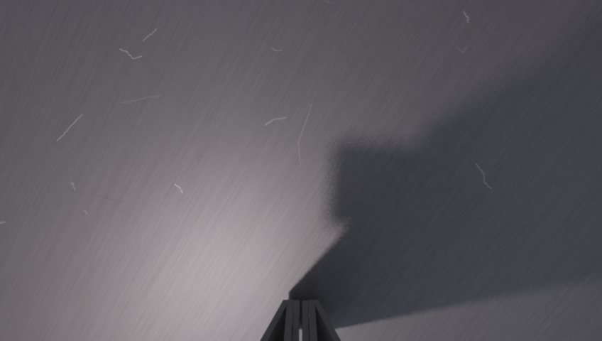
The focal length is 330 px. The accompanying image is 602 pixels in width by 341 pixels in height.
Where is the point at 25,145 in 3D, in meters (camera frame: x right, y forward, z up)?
(-0.108, 0.129, 0.010)

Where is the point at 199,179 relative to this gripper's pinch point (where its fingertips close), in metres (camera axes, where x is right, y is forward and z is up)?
(-0.037, 0.002, 0.049)

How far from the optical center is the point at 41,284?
13.5 cm

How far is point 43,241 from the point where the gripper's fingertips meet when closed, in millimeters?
107

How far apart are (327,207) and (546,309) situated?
7.8 cm

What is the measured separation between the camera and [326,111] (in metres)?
0.110

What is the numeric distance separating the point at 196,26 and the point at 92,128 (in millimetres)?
55

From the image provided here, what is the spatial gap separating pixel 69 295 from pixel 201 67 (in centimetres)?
10.7

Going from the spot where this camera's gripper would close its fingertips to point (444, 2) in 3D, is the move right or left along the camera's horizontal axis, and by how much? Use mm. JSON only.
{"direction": "right", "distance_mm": 45}

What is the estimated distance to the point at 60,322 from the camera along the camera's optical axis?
13.5cm

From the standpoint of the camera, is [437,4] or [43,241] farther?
[43,241]

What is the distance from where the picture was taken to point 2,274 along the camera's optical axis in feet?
0.449

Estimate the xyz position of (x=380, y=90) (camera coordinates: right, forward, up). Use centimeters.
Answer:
(2.6, 10.7, 2.6)

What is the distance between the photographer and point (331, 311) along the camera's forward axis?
4.64 inches

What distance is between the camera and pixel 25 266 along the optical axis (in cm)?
13.5

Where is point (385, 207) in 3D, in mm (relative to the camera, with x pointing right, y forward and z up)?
(28, 111, -13)

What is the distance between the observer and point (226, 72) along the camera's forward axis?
114mm

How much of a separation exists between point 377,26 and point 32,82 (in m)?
0.129

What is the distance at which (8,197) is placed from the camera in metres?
0.132

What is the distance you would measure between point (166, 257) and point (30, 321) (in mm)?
70

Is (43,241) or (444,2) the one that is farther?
(43,241)

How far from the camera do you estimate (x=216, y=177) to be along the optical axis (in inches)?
4.67

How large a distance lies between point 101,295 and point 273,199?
82mm
